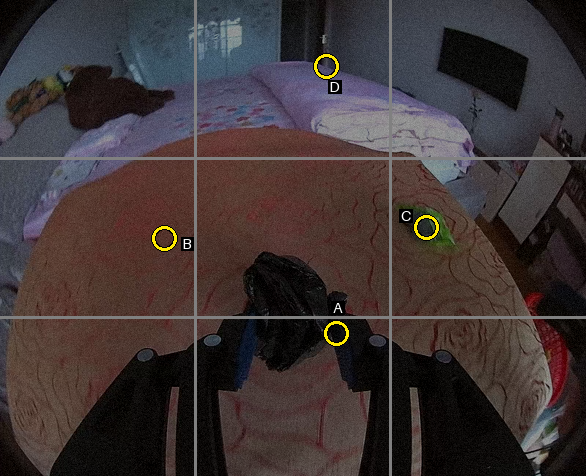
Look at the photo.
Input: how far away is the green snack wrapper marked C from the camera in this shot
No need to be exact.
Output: Its depth is about 18 cm.
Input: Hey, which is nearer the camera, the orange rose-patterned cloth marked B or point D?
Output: The orange rose-patterned cloth marked B is closer.
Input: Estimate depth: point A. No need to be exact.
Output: Point A sits about 9 cm away.
